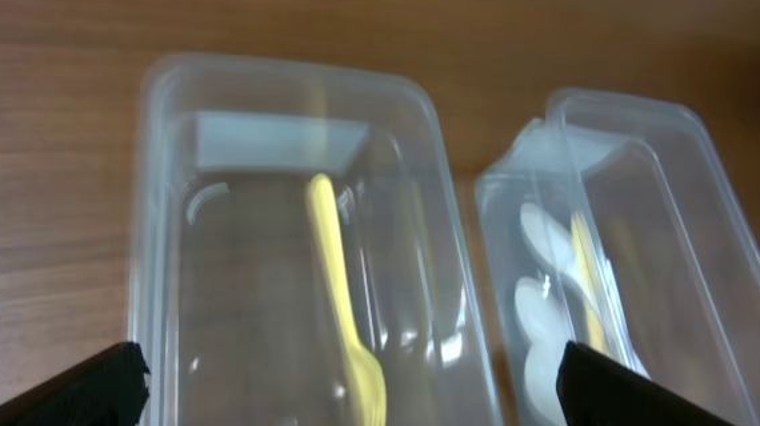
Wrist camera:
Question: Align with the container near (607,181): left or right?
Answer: Going by the photo, right.

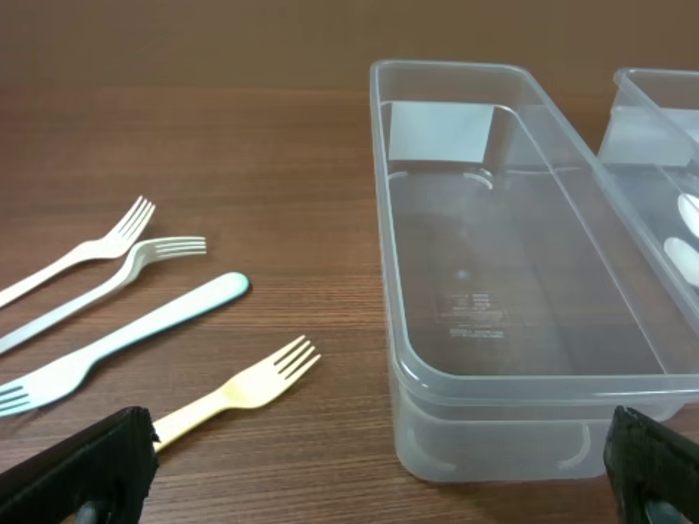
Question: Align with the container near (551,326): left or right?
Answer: Going by the photo, right.

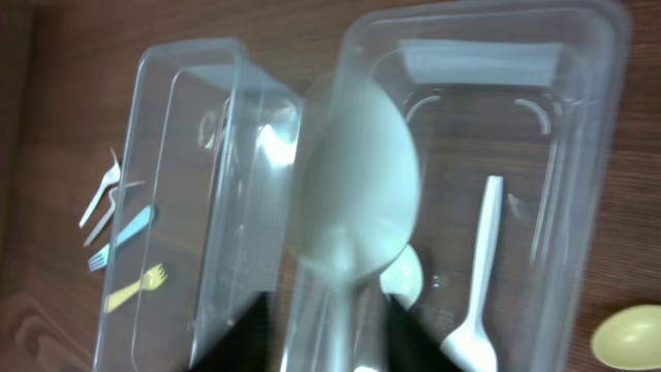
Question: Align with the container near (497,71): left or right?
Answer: Going by the photo, right.

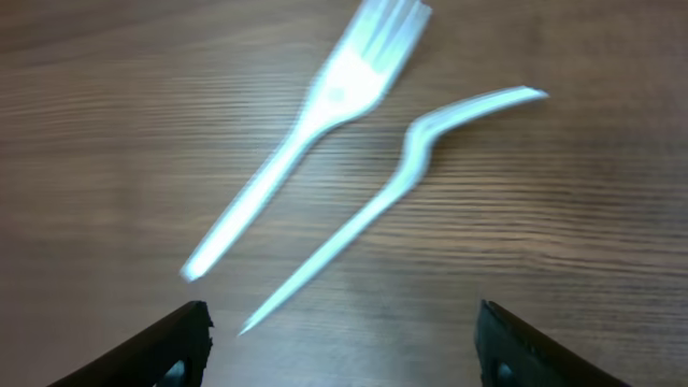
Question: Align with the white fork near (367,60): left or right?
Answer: Going by the photo, right.

